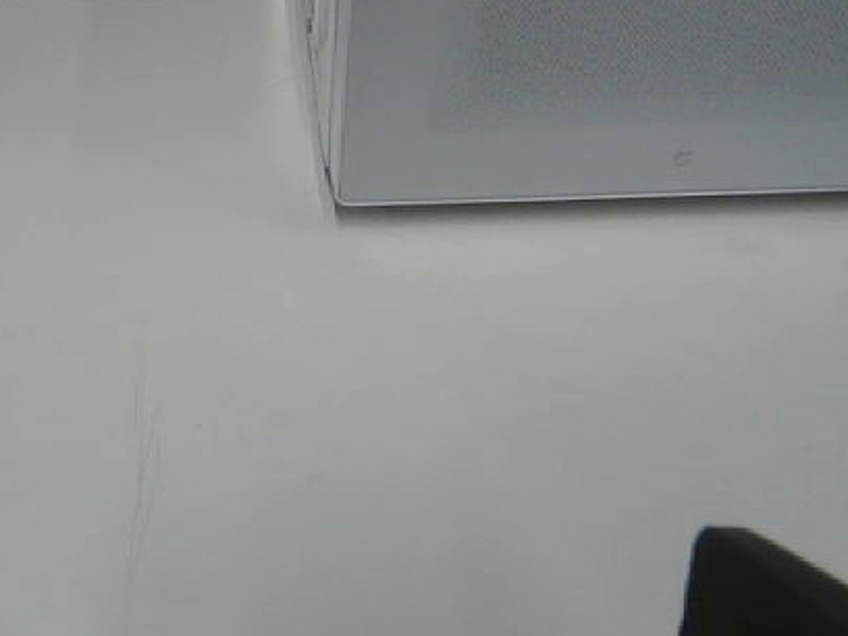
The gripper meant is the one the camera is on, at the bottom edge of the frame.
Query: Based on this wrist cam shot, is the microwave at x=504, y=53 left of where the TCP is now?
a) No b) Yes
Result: a
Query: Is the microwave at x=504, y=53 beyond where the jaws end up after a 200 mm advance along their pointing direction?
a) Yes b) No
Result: a
